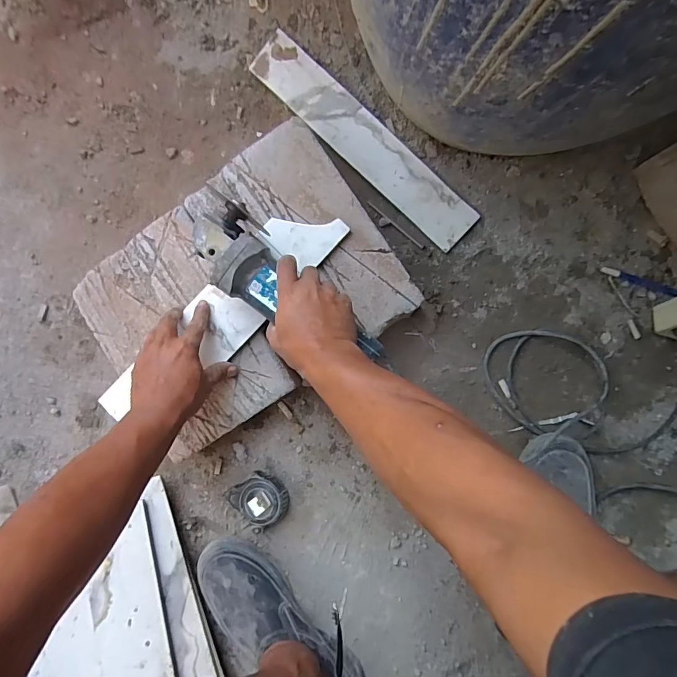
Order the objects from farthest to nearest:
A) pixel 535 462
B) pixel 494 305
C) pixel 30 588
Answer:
pixel 494 305 → pixel 535 462 → pixel 30 588

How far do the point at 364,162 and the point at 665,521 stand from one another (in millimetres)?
660

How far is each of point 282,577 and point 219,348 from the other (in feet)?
1.10

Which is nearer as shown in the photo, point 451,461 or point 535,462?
point 451,461

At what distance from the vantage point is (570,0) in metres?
0.29

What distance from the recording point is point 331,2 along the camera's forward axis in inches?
23.56

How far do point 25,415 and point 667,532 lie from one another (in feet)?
3.11

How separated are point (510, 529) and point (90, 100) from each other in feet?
2.56

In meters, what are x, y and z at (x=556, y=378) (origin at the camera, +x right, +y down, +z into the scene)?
(0.321, 0.059, 0.629)

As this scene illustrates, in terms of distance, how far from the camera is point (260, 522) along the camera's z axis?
60.2 cm

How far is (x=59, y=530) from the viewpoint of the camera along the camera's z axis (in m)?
0.30

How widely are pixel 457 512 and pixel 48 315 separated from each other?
65.5 cm

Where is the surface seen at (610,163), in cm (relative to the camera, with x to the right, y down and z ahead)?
(38.7, -24.9, 60.8)

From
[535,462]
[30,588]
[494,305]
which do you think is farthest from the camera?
[494,305]

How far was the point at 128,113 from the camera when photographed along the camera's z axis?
64.9 cm

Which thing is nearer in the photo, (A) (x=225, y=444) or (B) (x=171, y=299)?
(B) (x=171, y=299)

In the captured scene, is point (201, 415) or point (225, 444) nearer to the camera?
point (201, 415)

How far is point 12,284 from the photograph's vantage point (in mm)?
655

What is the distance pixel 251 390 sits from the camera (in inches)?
22.61

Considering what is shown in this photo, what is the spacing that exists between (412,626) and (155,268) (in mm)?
612

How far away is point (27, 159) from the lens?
65.2 cm

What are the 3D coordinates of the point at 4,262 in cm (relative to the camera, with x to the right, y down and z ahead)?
(-51.4, -11.7, 65.8)

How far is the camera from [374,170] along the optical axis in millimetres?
626
